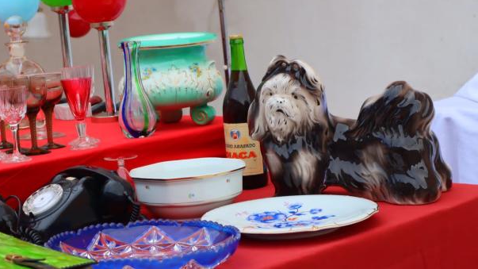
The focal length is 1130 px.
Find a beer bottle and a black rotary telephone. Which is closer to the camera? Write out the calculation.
Beer bottle: pixel (239, 119), depth ≈ 224.4 cm
Black rotary telephone: pixel (79, 201), depth ≈ 186.4 cm
Compare the depths: 186.4 < 224.4
Closer to the camera: black rotary telephone
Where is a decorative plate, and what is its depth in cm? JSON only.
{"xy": [293, 216], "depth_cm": 191.9}
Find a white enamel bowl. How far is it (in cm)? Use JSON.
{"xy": [188, 186], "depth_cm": 196.7}
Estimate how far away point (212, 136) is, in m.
2.425
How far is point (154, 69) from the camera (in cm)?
243.6
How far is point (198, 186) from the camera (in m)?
1.970
